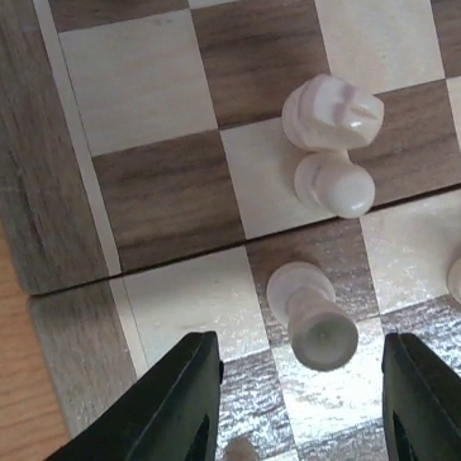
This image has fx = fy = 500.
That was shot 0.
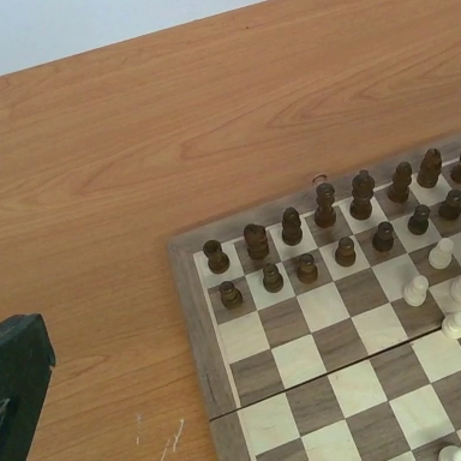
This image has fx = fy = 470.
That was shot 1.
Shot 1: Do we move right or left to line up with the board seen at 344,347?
The board seen at 344,347? right.
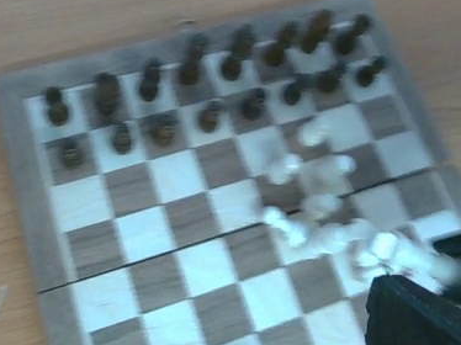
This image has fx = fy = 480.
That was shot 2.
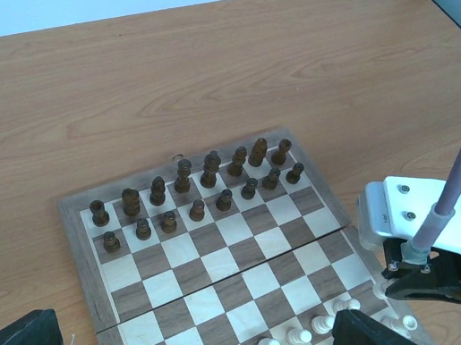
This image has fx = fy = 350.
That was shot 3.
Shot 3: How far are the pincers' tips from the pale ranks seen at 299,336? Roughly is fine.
26cm away.
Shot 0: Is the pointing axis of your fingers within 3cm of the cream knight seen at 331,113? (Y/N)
N
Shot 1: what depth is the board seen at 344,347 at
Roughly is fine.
32cm, roughly.
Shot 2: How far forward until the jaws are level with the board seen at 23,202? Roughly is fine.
The board seen at 23,202: 18cm.
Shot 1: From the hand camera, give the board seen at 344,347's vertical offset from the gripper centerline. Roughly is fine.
Approximately 17cm down.
